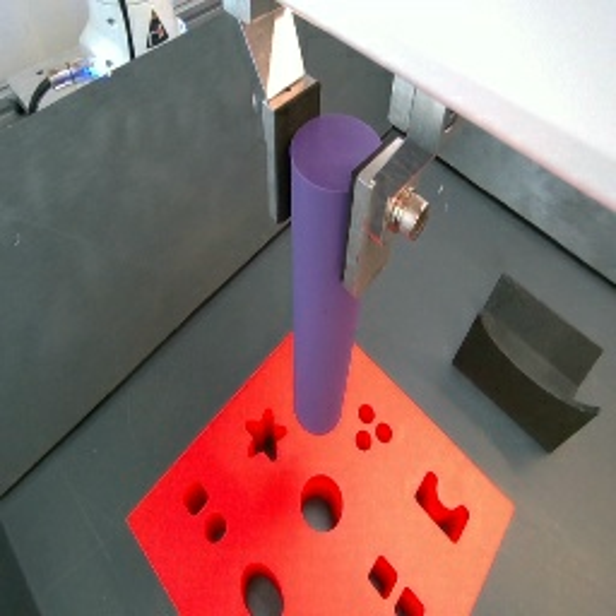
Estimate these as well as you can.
range to the spot at pixel column 251, row 410 (cm): 34
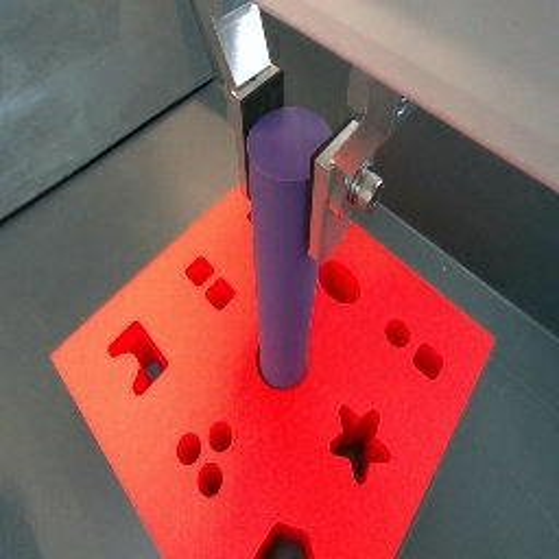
range to the spot at pixel column 457, row 276 (cm): 33
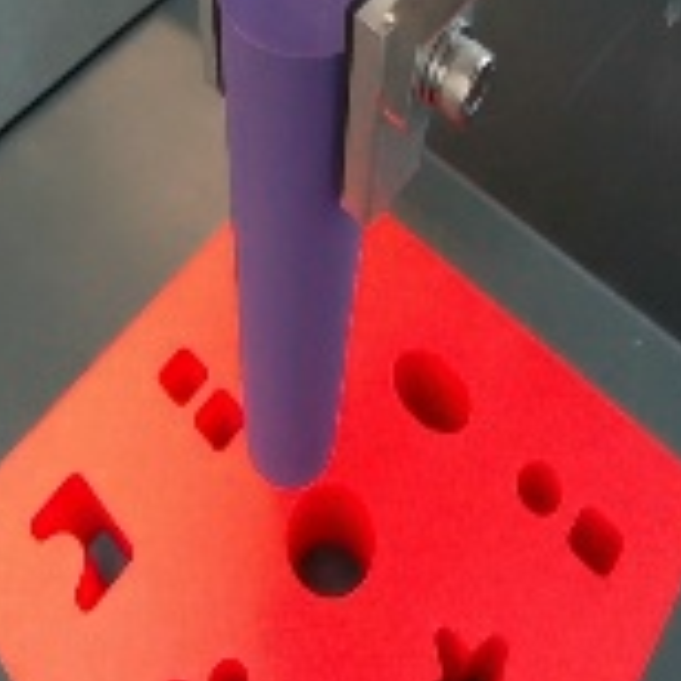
range to the spot at pixel column 46, row 559 (cm): 27
